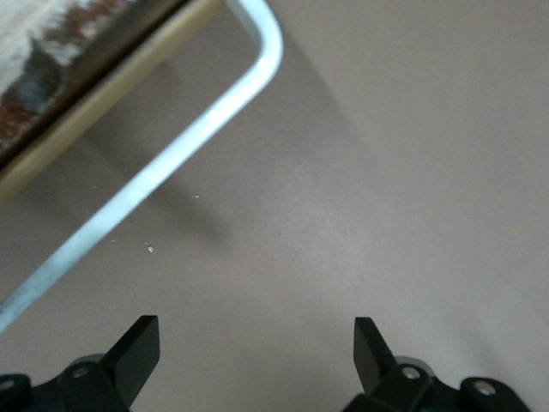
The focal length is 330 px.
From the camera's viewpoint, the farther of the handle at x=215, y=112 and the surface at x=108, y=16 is the handle at x=215, y=112.
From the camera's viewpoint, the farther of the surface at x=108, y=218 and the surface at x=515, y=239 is the surface at x=515, y=239.
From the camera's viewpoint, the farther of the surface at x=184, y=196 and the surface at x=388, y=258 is the surface at x=388, y=258.
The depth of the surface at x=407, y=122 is 0.301 m.
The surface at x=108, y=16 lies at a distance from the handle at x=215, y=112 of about 0.072 m.
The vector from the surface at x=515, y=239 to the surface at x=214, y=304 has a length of 0.324 m.
